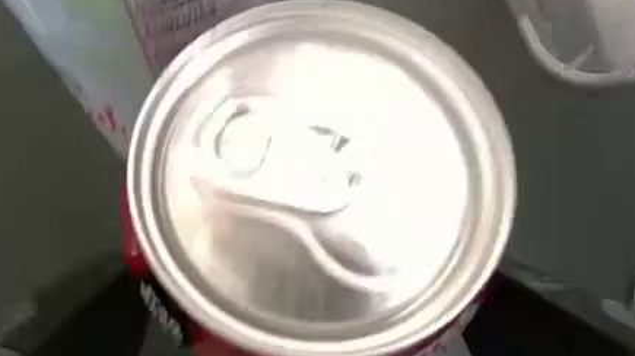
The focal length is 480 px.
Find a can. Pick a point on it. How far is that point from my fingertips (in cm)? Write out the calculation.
Where the fingertips would meet: at (301, 260), depth ≈ 10.9 cm
Can: at (321, 190), depth ≈ 6.9 cm
Forward = object depth - fingertip depth = 6.9 - 10.9 = -4.0 cm
Right of the fingertips ≈ -0.1 cm
Down from the fingertips ≈ -1.7 cm
Distance = sqrt(forward^2 + right^2 + down^2) = sqrt((-4.0)^2 + (-0.1)^2 + (-1.7)^2) = 4.3 cm
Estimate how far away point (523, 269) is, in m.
0.088
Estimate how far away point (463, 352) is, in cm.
17.4
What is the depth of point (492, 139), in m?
0.069
